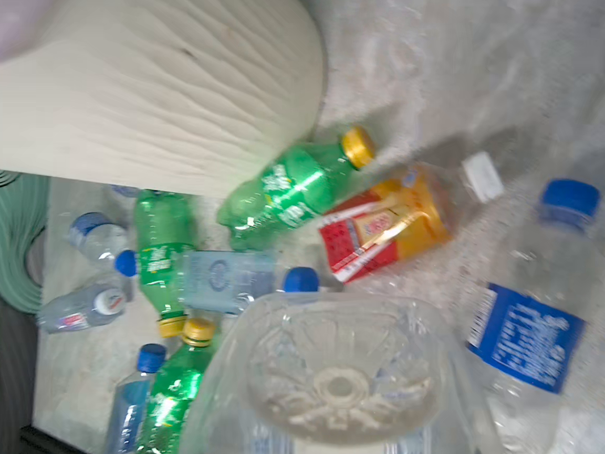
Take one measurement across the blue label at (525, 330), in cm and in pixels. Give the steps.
True size ≈ 4.1 cm
Edge pixels: (509, 374), (537, 301)
Apparent size = √((537 − 509)² + (374 − 301)²) = 78 px
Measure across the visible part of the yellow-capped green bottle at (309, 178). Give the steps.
True size ≈ 15.1 cm
Edge pixels: (228, 228), (371, 141)
Apparent size = √((371 − 228)² + (228 − 141)²) = 167 px
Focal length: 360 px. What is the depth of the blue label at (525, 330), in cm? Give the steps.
Distance = focal length × true size / apparent size = 360 × 4.1 / 78 = 18.9 cm
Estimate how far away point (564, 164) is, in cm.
24.3
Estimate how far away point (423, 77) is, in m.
0.30
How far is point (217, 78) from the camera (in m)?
0.25
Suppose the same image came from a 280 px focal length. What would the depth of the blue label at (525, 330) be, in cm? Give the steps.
Distance = focal length × true size / apparent size = 280 × 4.1 / 78 = 14.7 cm
